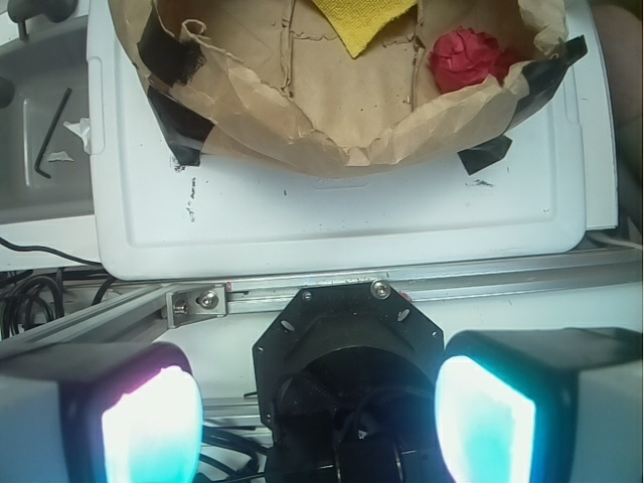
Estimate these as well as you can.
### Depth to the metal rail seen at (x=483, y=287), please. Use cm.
Around 26.8 cm.

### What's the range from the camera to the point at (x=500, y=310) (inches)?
Looks like 10.6 in.

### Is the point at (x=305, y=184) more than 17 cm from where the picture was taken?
yes

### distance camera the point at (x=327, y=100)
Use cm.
26.0 cm, roughly.

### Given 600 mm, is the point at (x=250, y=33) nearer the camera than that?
yes

